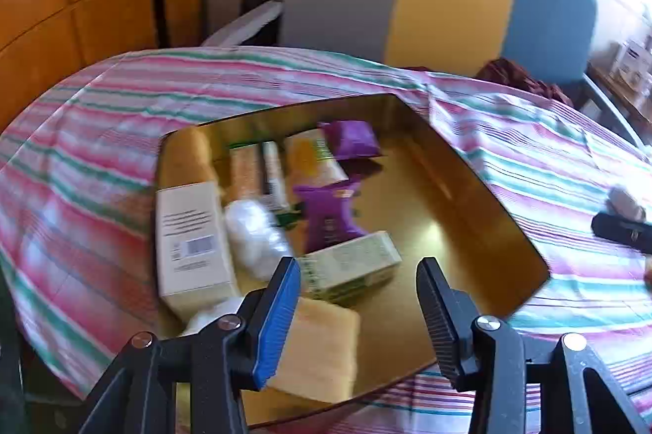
the purple packet at (352, 139) grip opening: 2.0 inches
camera range to the gold tray at (426, 197): 12.2 inches
the purple packet at (352, 139) observed depth: 12.0 inches
lens-to-plastic bag at (258, 243) distance: 8.7 inches
